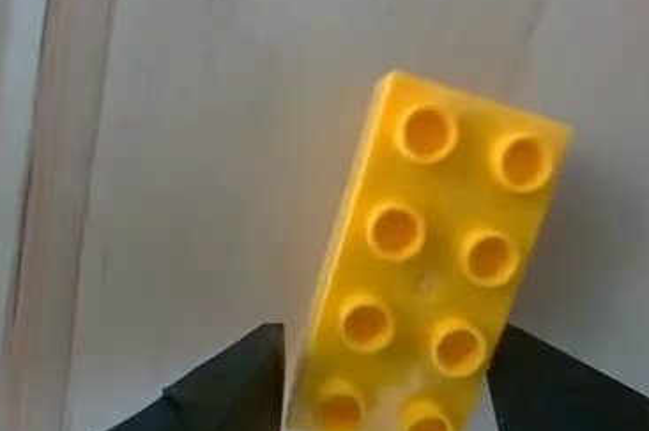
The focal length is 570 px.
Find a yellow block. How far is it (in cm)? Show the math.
Position in the image: (451, 184)
Edges: (331, 246), (512, 301)
Apparent size = sqrt((512 - 331)^2 + (301 - 246)^2) = 189 px
True size: about 3.0 cm
Depth = focal length * true size / apparent size = 570 * 3.0 / 189 = 9.0 cm
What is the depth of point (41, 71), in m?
0.103
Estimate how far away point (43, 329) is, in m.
0.114
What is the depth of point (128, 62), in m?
0.104
